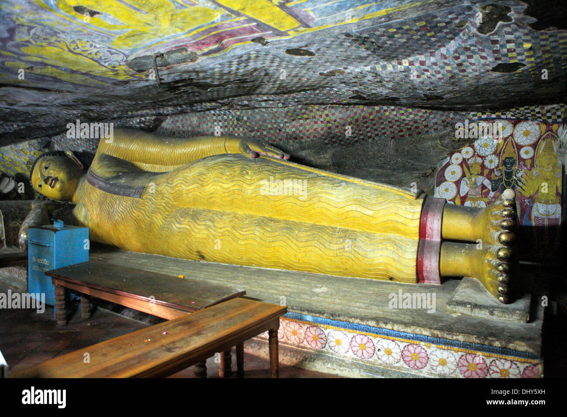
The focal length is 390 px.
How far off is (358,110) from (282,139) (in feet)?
3.76

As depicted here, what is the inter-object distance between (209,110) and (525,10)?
12.9ft

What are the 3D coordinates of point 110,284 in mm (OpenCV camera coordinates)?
(-1231, 541, 2748)

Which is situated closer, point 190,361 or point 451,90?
point 190,361

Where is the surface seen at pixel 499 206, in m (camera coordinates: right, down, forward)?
(1.30, -0.01, 2.32)

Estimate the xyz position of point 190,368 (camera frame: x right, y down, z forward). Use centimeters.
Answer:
(-60, 103, 249)

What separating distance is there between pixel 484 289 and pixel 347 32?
6.59 ft

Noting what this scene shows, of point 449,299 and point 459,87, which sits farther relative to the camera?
point 459,87

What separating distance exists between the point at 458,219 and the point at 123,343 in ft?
7.33

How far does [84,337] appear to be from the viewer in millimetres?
3025

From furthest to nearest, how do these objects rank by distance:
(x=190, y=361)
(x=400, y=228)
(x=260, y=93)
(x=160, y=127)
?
(x=160, y=127) → (x=260, y=93) → (x=400, y=228) → (x=190, y=361)

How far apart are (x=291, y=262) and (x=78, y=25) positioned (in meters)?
2.48

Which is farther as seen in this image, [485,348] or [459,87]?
[459,87]

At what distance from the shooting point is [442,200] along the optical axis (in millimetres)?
2840

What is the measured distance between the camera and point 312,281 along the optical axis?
9.84ft

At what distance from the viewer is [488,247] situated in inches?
96.5

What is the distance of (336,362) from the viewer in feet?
7.65

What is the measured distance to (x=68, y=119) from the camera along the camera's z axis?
601 cm

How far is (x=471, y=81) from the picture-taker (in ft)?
10.5

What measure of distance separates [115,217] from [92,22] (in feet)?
6.78

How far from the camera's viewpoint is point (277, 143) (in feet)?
17.1

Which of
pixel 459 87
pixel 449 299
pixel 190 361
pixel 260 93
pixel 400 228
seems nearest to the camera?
pixel 190 361

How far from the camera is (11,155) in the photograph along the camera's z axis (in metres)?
7.58
